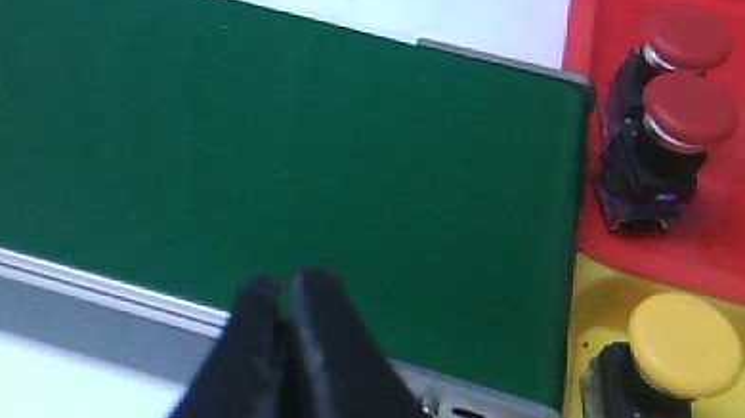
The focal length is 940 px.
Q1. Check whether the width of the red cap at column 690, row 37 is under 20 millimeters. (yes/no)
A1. No.

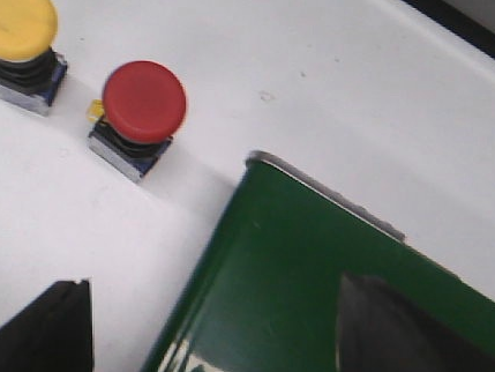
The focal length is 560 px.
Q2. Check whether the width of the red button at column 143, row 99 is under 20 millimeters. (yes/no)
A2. No.

